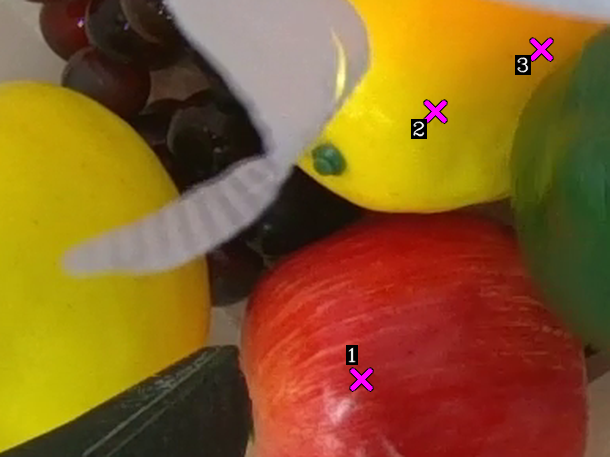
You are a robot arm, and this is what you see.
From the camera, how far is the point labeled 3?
The depth is 18.3 cm.
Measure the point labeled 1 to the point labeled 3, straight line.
Somewhere around 6.9 cm.
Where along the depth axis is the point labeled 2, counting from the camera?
Maybe 18.5 cm.
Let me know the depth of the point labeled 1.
About 18.9 cm.
